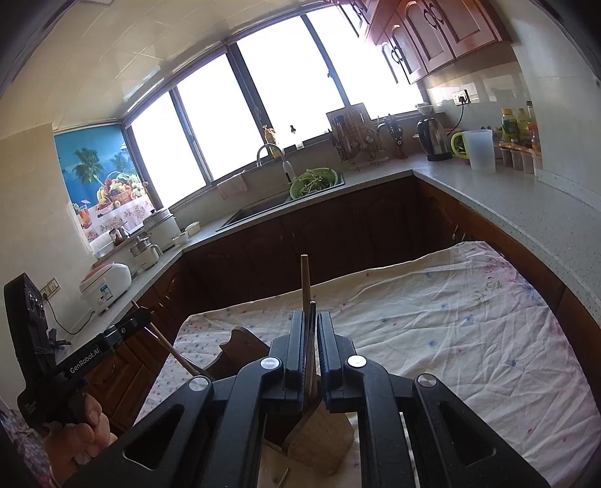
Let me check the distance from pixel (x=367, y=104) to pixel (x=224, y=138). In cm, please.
~119.9 cm
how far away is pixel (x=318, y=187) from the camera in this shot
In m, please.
~1.302 m
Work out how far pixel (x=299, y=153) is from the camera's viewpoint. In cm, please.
~150.6 cm
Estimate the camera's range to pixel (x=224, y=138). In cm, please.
~169.4 cm
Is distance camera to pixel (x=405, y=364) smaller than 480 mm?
yep
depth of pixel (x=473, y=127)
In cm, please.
~92.0 cm
